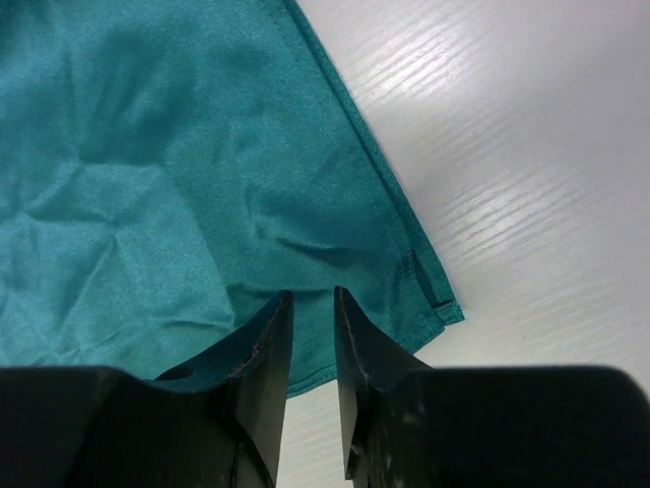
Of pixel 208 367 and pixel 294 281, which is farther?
pixel 294 281

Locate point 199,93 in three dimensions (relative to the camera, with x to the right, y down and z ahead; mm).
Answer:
(-53, -64, 166)

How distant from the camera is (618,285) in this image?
164 millimetres

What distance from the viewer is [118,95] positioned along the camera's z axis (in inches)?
6.77

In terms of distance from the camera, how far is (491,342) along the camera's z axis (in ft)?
0.590

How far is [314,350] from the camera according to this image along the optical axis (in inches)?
7.62

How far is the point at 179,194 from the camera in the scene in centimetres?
18.1

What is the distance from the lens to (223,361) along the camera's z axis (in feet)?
0.270

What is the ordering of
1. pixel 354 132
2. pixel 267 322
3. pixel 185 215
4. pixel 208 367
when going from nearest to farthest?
pixel 208 367, pixel 267 322, pixel 354 132, pixel 185 215

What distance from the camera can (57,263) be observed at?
0.670 ft

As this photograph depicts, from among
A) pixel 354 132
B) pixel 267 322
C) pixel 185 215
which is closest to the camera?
pixel 267 322

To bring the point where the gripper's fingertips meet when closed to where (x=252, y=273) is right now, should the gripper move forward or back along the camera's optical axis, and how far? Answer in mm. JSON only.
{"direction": "forward", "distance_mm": 38}

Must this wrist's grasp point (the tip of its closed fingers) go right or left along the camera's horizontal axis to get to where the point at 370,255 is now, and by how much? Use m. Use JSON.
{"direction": "right", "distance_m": 0.024}

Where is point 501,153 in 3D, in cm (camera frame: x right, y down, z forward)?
(6.8, -3.7, 15.6)

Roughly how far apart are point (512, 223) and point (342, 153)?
0.247 ft

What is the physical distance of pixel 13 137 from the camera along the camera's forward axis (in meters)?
0.188

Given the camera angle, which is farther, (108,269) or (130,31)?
(108,269)

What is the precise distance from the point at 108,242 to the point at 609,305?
230 millimetres

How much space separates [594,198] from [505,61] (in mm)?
64

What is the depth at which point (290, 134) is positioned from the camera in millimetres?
167

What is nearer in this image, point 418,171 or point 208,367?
point 208,367

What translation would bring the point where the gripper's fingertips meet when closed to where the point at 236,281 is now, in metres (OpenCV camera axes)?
(-0.038, -0.003, 0.040)

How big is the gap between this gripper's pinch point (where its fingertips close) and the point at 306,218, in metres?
0.042

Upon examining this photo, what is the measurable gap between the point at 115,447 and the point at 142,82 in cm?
16.8

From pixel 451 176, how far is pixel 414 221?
2.3cm

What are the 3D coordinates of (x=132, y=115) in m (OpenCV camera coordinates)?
(-0.084, -0.057, 0.173)

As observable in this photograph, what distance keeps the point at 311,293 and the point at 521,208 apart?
0.317 ft
